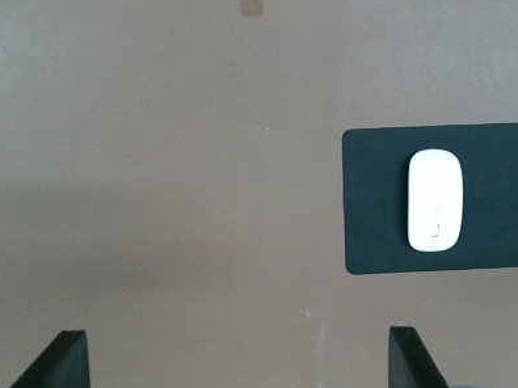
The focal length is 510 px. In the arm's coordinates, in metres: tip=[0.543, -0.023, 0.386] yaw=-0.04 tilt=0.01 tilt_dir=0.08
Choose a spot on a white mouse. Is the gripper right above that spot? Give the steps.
White mouse: at (436, 180)
Spot straight below the gripper: (261, 172)
Error right in the image ≈ 0.188 m
Error up in the image ≈ -0.012 m
Image right, in the arm's axes = (cos(yaw), sin(yaw)) = (cos(-0.04), sin(-0.04)) = (0.999, -0.040)
Image up, in the arm's axes = (-sin(yaw), cos(yaw)) = (0.040, 0.999)
Move = error right * image right + error up * image up = 0.188 * (0.999, -0.040) + (-0.012) * (0.040, 0.999) = (0.187, -0.020) m
Target = tip + move = (0.543, -0.023) + (0.187, -0.020) = (0.730, -0.043) m
Distance to move = sqrt(0.187^2 + (-0.020)^2) = 0.188 m
Lined up (within 0.02 m)? 0.188 >= 0.02, so no
